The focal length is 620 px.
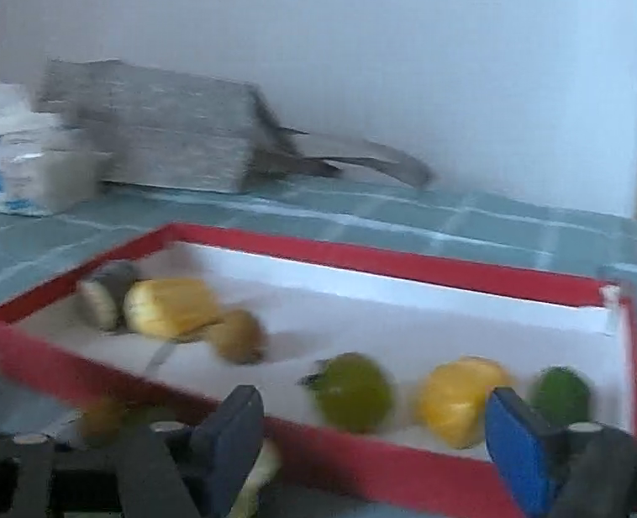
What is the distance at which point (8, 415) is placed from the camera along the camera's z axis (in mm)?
275

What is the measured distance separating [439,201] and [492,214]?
60mm

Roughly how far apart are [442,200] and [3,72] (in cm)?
98.8

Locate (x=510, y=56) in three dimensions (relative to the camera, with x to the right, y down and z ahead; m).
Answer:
(0.255, -0.272, 0.784)

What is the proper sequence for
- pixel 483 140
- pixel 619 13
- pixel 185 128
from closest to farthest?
pixel 185 128, pixel 619 13, pixel 483 140

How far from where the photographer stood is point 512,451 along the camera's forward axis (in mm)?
102

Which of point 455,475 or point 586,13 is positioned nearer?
point 455,475

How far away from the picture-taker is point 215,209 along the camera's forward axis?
0.61 m

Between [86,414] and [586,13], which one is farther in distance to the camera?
[586,13]

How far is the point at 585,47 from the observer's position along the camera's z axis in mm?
740

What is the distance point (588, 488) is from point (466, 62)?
812 mm

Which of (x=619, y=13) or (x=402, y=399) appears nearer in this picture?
(x=402, y=399)

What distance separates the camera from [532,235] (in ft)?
1.84

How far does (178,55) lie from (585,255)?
738mm

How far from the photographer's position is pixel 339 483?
0.24 metres

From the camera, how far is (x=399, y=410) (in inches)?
11.52

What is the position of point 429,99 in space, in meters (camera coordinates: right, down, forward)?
(0.152, -0.222, 0.844)

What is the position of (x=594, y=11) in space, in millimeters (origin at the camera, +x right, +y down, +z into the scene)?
(358, -326, 721)

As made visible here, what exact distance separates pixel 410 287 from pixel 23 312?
0.782ft

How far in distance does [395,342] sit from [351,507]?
0.448ft

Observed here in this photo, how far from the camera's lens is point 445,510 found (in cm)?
21.9

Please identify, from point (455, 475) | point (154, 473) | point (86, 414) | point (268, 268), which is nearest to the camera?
point (154, 473)

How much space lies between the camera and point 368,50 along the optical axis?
0.86 metres
